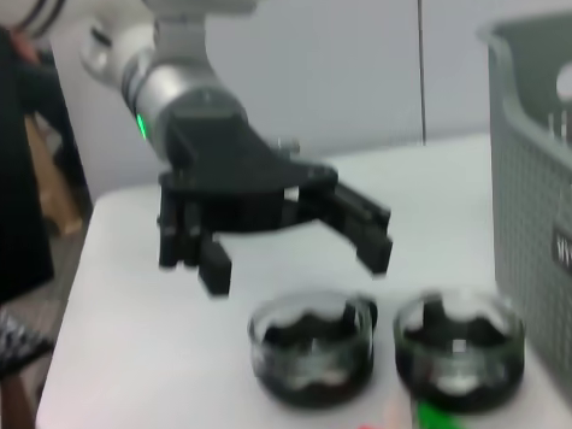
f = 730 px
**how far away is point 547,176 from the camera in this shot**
That's 36.8 cm.

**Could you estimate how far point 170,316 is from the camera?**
Its depth is about 57.4 cm.

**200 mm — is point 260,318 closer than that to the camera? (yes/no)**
no

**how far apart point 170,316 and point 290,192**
approx 24.2 cm

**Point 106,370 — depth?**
Close to 51.9 cm.

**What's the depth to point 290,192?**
I'd say 36.8 cm.

